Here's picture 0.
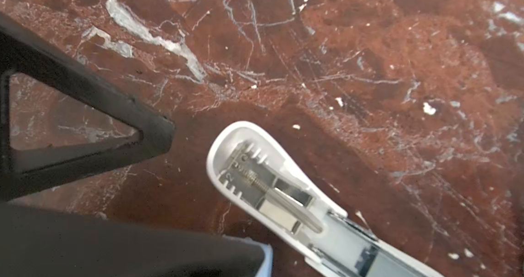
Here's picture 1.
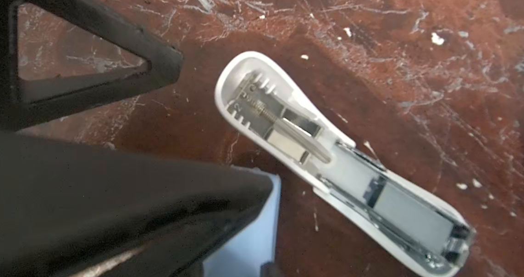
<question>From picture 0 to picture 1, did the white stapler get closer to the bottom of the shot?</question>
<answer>no</answer>
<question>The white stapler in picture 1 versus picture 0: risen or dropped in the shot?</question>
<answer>risen</answer>
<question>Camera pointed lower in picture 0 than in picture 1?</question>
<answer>no</answer>
